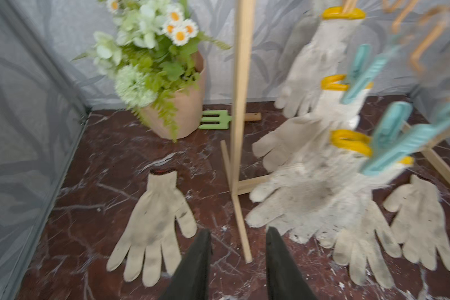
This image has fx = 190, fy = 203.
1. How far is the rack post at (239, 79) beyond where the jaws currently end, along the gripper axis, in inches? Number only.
5.7
